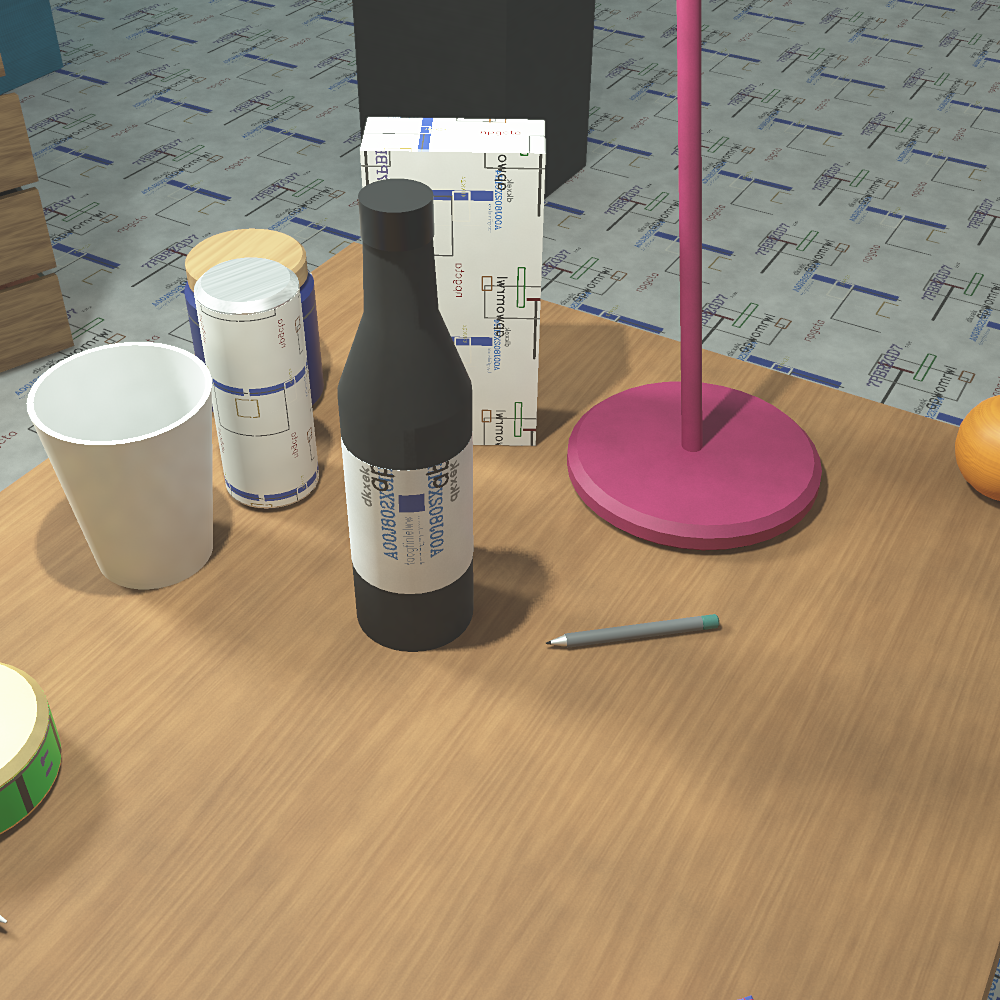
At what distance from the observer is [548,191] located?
2.567m

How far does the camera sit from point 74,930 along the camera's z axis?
20.02 inches

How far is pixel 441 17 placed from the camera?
2258 millimetres

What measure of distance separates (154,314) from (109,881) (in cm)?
181.4

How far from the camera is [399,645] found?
2.053 ft

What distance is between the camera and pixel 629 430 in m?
0.741

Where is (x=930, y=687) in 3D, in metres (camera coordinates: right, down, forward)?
(0.209, 0.091, 0.613)

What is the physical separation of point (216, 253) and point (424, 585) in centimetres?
26.2

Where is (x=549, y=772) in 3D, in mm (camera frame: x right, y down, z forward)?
(22, 123, 571)

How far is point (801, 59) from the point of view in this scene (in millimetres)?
3180

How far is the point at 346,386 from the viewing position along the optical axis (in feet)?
1.799

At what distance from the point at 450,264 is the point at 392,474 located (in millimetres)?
171

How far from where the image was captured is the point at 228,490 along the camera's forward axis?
2.342ft

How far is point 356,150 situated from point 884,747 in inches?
93.67

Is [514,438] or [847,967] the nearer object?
[847,967]

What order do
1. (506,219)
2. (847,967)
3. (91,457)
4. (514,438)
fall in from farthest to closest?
(514,438) > (506,219) > (91,457) > (847,967)

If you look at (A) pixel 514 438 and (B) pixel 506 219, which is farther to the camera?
(A) pixel 514 438
